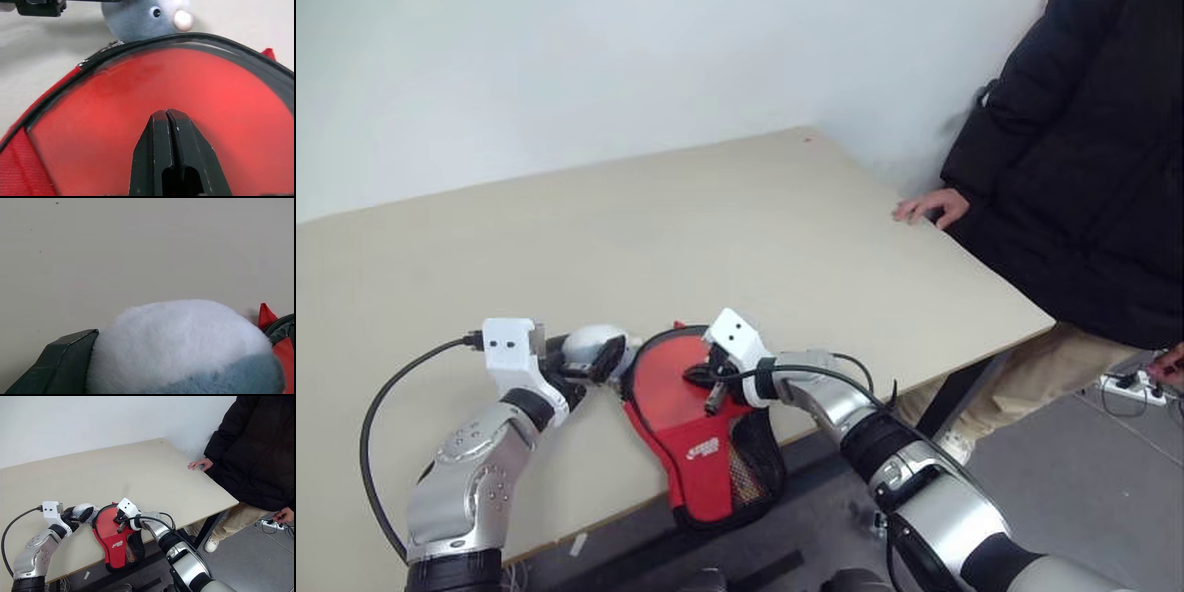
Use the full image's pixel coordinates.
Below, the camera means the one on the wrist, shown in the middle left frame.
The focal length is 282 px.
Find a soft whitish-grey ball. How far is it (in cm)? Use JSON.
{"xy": [181, 367], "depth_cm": 7.7}
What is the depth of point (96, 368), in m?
0.086
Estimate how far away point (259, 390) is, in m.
0.082
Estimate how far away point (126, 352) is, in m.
0.082
